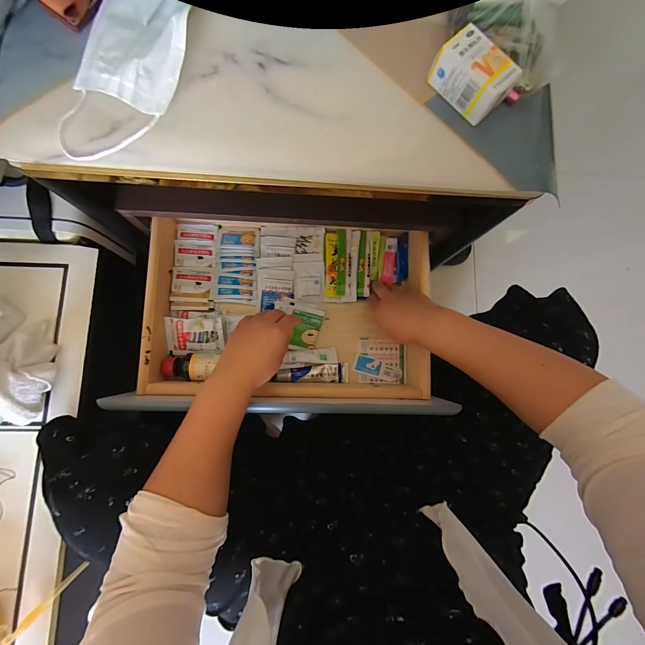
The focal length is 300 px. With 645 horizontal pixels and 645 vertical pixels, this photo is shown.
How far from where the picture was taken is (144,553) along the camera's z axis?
26.7cm

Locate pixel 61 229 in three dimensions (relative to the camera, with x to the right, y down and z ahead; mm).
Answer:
(-347, -124, 400)

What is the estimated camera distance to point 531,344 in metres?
0.305

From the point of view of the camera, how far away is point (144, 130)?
270mm

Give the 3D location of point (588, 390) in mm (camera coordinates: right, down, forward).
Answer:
(241, 62, 273)

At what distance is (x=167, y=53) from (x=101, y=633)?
0.480m

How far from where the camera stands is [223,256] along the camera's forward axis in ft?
1.629

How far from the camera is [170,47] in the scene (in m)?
0.269

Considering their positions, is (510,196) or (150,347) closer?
(510,196)

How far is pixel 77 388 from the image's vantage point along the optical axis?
38.1 centimetres

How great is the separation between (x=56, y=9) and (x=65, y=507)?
458 millimetres

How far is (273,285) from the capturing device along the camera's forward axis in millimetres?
493

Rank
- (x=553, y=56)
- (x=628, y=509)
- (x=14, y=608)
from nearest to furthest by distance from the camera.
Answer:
(x=628, y=509), (x=14, y=608), (x=553, y=56)

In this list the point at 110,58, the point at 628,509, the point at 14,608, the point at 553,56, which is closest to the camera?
the point at 628,509

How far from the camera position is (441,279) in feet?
3.029

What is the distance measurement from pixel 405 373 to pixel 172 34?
0.494 metres

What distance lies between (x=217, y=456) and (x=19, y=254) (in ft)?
1.189

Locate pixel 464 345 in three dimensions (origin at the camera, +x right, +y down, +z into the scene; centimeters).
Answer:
(15.8, 2.6, 33.7)

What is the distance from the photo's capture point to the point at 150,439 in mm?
362

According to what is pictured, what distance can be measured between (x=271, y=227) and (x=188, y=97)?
0.239 m

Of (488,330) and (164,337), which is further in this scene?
(164,337)

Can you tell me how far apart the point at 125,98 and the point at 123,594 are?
0.421 meters

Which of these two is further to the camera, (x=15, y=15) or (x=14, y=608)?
(x=14, y=608)
